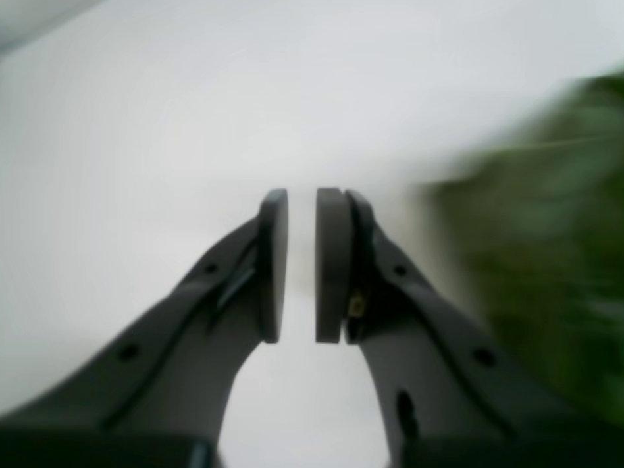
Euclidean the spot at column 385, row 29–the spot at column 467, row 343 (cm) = 32.8
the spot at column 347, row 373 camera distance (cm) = 23.1
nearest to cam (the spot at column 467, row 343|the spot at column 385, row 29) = spot at column 467, row 343
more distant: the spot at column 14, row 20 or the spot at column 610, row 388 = spot at column 14, row 20
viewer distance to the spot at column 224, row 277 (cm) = 8.1
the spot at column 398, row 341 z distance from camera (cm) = 8.1
